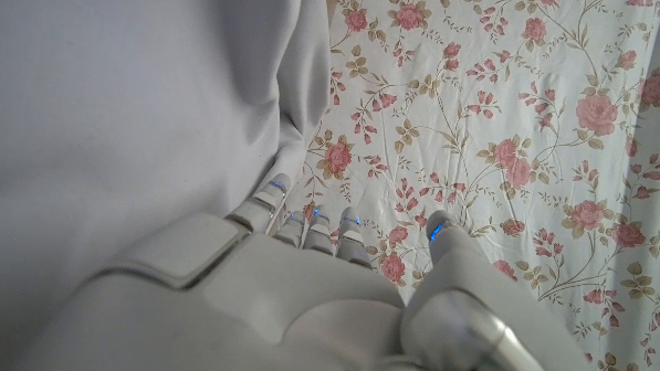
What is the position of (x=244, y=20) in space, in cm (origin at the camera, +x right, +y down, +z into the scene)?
(-5.7, -10.2, 17.1)

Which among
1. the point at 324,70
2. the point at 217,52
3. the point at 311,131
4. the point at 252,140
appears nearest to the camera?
the point at 217,52

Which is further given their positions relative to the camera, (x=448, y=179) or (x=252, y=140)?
(x=448, y=179)

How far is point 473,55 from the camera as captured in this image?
0.552 m

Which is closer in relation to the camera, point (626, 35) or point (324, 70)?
point (324, 70)

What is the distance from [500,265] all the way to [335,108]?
470 mm

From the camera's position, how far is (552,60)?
546 mm

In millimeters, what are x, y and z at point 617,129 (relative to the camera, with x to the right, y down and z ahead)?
(611, -109, 517)

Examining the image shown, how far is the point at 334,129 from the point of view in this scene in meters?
0.538

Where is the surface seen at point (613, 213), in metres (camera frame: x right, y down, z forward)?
(0.598, 0.056, 0.507)

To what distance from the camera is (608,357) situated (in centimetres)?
48.8

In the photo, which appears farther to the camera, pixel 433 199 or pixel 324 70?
pixel 433 199

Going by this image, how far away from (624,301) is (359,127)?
0.656 metres

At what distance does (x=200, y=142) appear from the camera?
180 millimetres

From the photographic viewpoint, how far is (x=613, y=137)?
0.516 m

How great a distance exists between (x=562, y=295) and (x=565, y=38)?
51.9cm

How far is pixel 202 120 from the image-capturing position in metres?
0.178

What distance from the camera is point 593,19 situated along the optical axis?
21.67 inches

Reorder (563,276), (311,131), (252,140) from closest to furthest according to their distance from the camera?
(252,140), (311,131), (563,276)

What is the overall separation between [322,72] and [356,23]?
345mm

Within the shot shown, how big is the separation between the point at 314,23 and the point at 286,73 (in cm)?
5.6

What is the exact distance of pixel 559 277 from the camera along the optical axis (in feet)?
1.645

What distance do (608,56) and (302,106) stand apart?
697 millimetres
